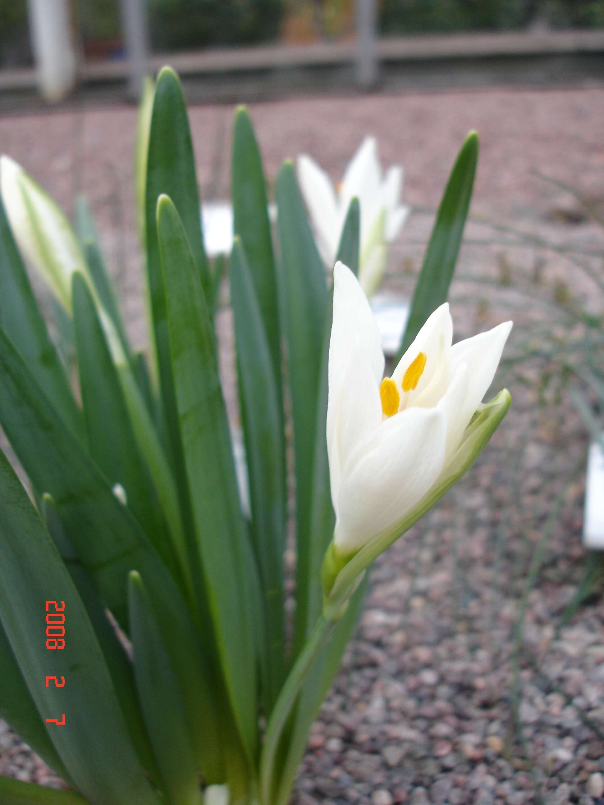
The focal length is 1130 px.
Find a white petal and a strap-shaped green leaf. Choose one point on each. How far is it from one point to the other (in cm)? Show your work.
White petal: at (350, 339), depth ≈ 17.2 cm
Strap-shaped green leaf: at (209, 469), depth ≈ 21.0 cm
Gap across the image ≈ 3.3 cm
Depth gap = 21.0 - 17.2 = 3.8 cm
Total distance = sqrt(gap across the image^2 + depth gap^2) = sqrt(3.3^2 + 3.8^2) = 5.0 cm
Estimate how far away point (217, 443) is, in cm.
21.0
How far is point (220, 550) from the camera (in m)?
0.21
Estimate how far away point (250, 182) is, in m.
0.24
